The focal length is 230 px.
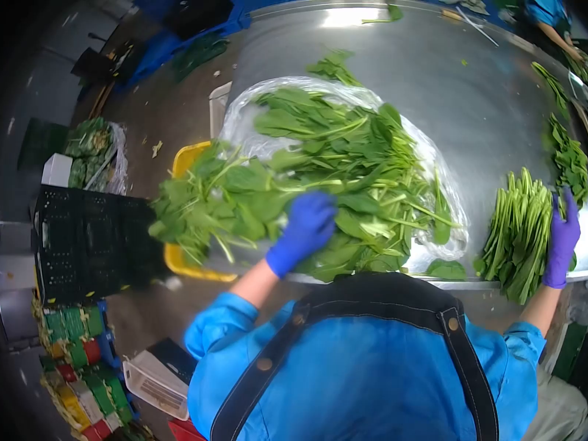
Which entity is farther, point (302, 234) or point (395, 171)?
point (395, 171)

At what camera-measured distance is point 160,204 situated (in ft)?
2.98

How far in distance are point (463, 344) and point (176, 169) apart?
3.645ft

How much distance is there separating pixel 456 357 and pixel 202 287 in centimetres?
162.4

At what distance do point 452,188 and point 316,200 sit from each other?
0.34m

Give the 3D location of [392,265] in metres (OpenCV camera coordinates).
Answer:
(0.231, 0.105, 0.488)

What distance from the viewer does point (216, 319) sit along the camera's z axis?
1.026ft

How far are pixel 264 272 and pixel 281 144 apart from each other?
35.2 centimetres

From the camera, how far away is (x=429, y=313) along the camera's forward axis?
209mm

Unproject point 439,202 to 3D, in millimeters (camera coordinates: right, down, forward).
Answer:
(330, -46, 438)

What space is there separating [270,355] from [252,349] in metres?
0.02

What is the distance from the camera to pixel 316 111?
0.53 metres

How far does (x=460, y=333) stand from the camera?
17.7 centimetres

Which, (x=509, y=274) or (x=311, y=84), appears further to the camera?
(x=311, y=84)

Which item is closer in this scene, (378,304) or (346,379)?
(346,379)

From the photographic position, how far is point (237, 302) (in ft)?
1.16

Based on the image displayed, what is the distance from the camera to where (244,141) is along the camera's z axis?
0.61m

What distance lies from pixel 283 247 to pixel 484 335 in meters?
0.34

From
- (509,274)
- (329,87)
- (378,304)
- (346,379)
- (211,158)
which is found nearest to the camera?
(346,379)

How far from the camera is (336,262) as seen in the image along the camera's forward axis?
1.634 feet

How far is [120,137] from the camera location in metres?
1.69

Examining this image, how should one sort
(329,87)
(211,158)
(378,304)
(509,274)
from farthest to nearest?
(211,158) > (329,87) > (509,274) > (378,304)

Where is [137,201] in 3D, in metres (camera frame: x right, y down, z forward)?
(-1.039, -0.145, 1.240)
